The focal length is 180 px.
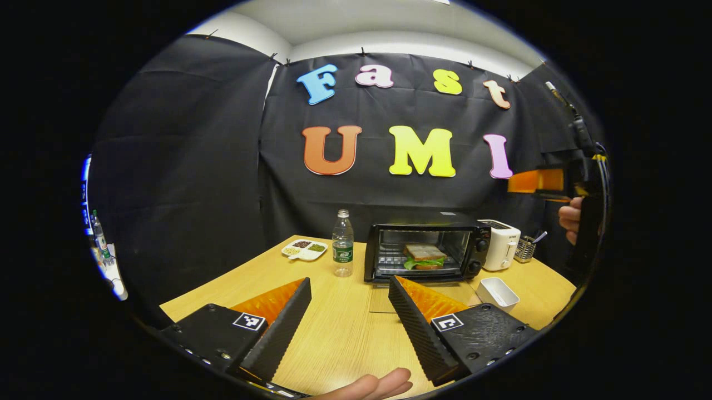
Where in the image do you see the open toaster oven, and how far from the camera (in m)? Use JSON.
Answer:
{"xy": [425, 250], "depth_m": 0.483}

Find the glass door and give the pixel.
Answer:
[391,299]

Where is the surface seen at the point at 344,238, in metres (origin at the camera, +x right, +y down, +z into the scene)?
(-0.026, 0.106, 0.467)

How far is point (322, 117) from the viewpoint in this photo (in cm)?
84.0

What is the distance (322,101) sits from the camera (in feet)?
2.707

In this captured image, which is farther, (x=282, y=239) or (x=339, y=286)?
(x=282, y=239)

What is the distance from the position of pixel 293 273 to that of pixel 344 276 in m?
0.151

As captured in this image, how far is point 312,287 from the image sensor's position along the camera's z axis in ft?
1.338

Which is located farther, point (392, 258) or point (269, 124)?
point (269, 124)

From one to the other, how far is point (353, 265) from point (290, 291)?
0.463m

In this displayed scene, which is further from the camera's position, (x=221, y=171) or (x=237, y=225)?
(x=237, y=225)

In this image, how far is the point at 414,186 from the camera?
84.6 centimetres

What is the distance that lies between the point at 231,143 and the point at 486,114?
1379 mm

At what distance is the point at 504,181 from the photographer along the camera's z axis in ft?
2.312

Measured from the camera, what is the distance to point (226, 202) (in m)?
0.683

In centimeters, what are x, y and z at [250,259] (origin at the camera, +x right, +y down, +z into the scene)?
(-56.3, 34.3, 80.1)

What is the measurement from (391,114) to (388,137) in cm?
15.6

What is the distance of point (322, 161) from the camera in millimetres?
869

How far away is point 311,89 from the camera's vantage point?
0.813 meters
